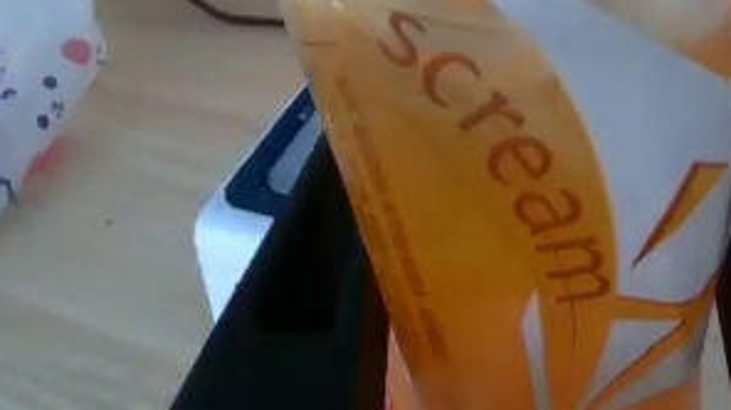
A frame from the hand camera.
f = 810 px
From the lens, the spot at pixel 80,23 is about 473 mm away.
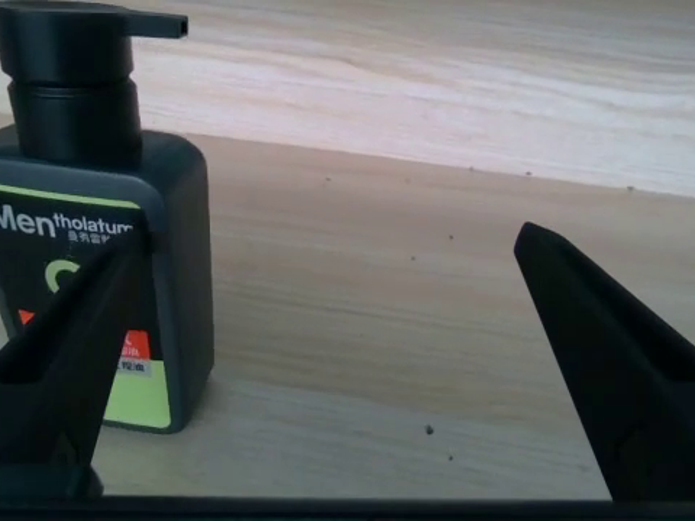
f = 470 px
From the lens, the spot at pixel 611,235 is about 355 mm away.
